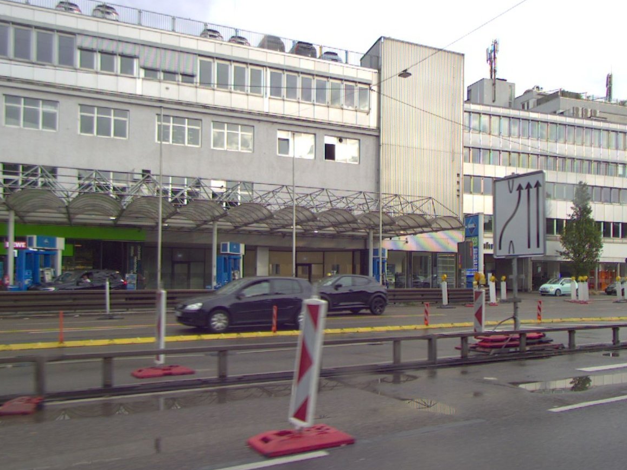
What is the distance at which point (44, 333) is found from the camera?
12325 millimetres

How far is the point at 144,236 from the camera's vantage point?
3400 cm

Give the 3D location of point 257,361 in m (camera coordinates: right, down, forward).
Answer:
(-0.99, 2.14, 9.26)

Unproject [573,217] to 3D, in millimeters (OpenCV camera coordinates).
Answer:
(25219, -1557, 52062)

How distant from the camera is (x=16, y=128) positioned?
3181 centimetres

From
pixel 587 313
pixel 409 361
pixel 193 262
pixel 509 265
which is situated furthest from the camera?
pixel 509 265

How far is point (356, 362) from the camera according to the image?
8381mm

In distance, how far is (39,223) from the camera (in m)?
31.6

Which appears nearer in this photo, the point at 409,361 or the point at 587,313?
the point at 409,361

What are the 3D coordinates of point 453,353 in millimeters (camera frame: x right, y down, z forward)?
(2523, 2046, 9516)

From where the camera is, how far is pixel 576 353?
1013 centimetres

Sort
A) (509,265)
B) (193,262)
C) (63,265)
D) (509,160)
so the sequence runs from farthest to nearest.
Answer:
1. (509,160)
2. (509,265)
3. (193,262)
4. (63,265)

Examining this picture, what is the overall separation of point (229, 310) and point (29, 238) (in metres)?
16.9

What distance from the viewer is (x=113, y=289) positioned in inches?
845

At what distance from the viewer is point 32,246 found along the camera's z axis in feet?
85.7

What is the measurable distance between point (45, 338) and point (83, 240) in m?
23.3

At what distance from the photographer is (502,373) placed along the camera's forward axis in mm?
7846

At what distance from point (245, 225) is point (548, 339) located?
2525 centimetres

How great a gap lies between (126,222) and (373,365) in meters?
28.8

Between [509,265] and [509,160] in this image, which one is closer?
[509,265]

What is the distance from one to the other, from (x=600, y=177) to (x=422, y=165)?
83.5 feet

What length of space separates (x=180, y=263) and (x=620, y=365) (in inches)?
1397

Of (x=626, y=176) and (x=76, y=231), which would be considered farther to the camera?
(x=626, y=176)
